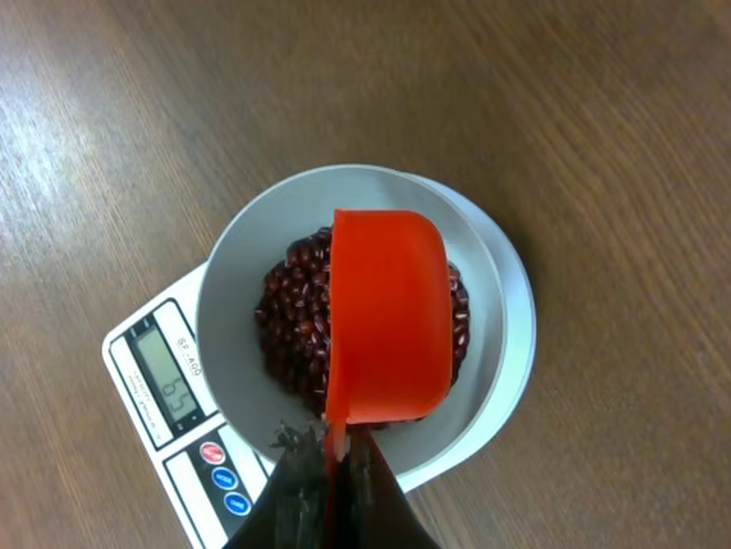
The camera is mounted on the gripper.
Question: How far away from the viewer does the point at (x=453, y=507) sit? Round it.
Answer: 25cm.

Question: nearer the camera? the point at (x=81, y=435) or the point at (x=311, y=482)
Answer: The point at (x=311, y=482).

Question: In this photo, does the point at (x=559, y=339) lie less than 50cm from the point the shot was taken from? Answer yes or no.
Answer: Yes.

Question: How far is the point at (x=86, y=450) from me, looking through this camera? Round it.
Answer: 29cm.

Question: What depth does the camera see the point at (x=31, y=43) at? Round it.
Answer: 33cm.

Question: How far is the point at (x=17, y=174) from me, looking through this camera? Round it.
Answer: 32cm.

Question: Work out how far the point at (x=453, y=507) is from the point at (x=17, y=174). Round it.
Answer: 34cm.

